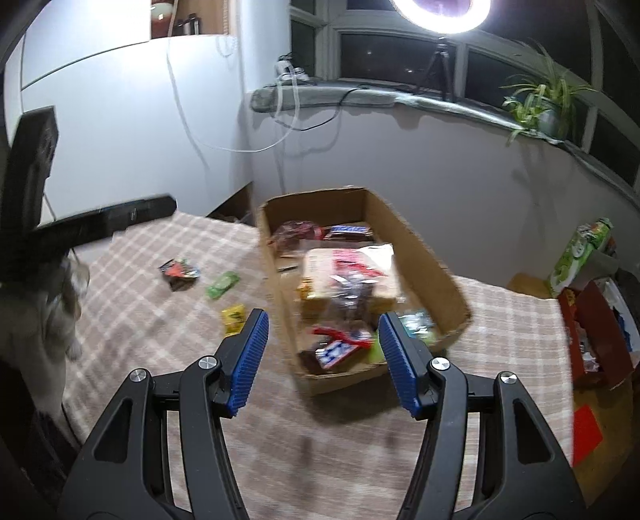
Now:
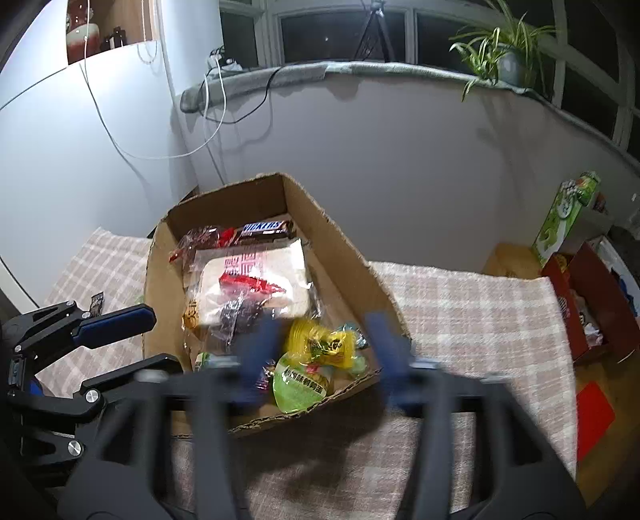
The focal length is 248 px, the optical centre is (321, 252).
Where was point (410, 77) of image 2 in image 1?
[464, 118]
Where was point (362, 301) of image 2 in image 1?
[433, 293]
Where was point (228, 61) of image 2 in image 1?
[297, 69]
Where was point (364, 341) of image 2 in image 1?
[432, 322]
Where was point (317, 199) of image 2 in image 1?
hidden
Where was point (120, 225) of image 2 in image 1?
[179, 204]
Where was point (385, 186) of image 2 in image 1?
[428, 210]
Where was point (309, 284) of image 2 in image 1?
[397, 277]
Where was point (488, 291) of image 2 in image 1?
[512, 302]
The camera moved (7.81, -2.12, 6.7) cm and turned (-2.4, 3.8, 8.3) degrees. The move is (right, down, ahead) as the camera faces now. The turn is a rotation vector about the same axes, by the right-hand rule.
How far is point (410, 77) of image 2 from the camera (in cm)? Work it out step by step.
In image 1: (464, 118)
Lens distortion: too large to triangulate
Depth by eye ≈ 39.3 cm
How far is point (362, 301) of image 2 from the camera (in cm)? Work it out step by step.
In image 1: (433, 293)
Lens distortion: too large to triangulate
Depth by eye ≈ 19.0 cm
